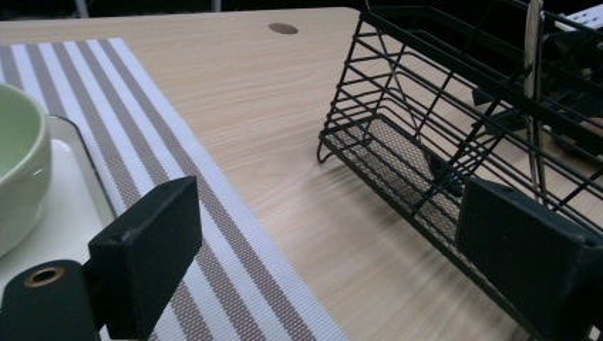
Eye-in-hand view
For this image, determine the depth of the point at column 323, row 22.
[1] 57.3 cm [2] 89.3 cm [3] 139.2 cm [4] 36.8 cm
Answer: [1]
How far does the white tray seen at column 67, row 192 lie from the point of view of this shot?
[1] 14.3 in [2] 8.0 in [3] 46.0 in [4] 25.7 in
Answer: [2]
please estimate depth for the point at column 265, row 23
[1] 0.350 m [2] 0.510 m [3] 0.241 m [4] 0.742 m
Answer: [2]
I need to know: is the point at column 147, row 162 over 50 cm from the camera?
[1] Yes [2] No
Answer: [2]
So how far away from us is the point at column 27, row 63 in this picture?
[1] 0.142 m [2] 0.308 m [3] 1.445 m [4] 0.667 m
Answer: [2]
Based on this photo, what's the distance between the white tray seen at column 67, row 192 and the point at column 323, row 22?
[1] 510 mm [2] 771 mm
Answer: [1]
